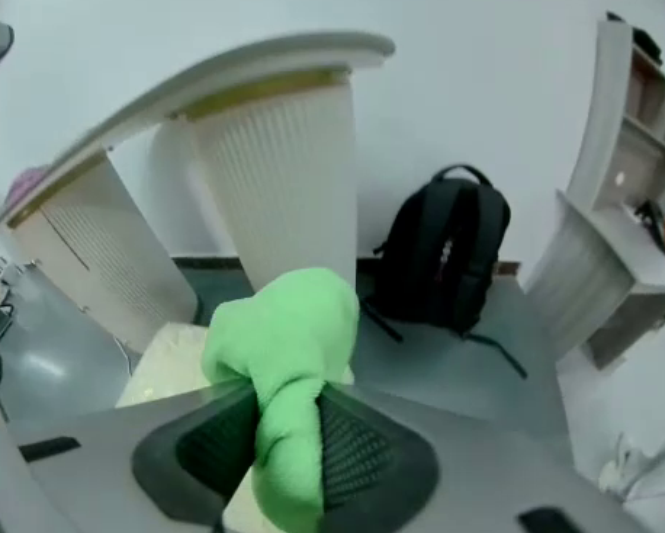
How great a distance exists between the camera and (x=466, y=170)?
55.4 centimetres

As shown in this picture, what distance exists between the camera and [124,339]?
21.86 inches

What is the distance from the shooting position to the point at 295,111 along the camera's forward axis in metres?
0.238

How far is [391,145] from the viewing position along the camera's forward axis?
1.978 feet

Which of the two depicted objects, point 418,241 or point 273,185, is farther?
point 418,241

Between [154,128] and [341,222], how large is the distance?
0.782 m

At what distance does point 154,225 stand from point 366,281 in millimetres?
1041

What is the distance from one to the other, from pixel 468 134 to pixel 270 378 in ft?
2.513

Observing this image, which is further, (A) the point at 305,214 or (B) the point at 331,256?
(B) the point at 331,256

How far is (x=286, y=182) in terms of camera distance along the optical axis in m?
0.306

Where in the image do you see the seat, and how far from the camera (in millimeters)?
(166, 362), 258 millimeters

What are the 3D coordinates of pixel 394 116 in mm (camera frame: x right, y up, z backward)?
(183, 407, -548)

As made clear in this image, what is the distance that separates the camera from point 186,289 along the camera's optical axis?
798mm

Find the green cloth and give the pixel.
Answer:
(288, 337)

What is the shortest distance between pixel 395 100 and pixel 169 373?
2.565 feet

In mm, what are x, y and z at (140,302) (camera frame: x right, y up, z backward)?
(-637, -120, -552)

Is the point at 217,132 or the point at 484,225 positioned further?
the point at 484,225

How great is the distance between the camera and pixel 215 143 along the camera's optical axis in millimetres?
262

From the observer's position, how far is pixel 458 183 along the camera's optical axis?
0.507 m
